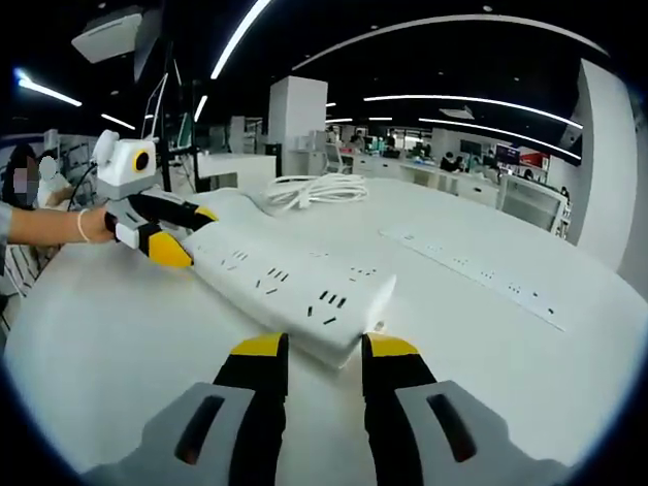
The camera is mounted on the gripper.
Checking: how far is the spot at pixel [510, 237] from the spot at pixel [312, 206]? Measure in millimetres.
Roughly 435 mm in a straight line.
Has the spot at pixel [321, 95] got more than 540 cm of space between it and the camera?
no
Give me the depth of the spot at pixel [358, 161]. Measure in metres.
Close to 2.840 m.
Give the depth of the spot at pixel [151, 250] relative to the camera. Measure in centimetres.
That's 15.6 cm.
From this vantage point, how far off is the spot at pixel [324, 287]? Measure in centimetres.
Roughly 13.2 cm.
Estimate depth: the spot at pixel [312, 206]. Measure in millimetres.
It's roughly 415 mm from the lens.
